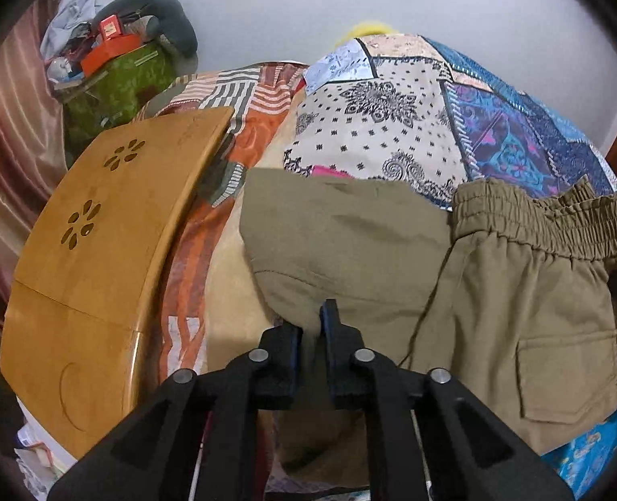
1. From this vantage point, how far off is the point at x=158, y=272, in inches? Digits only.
7.4
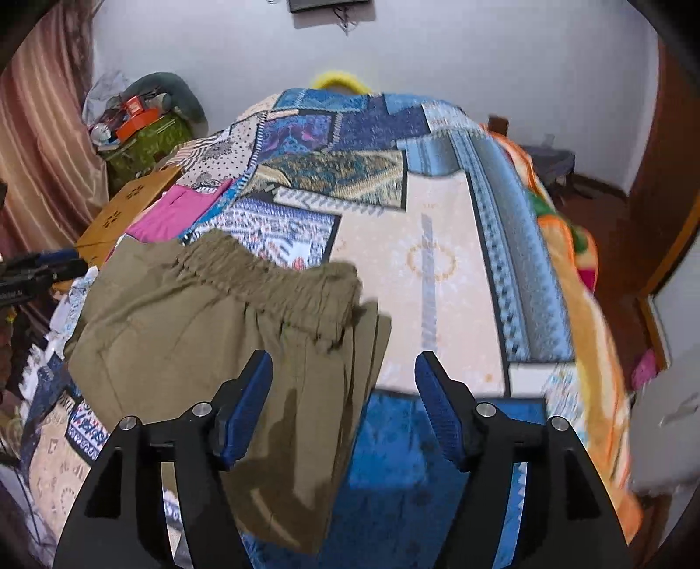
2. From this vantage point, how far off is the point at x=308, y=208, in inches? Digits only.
12.1
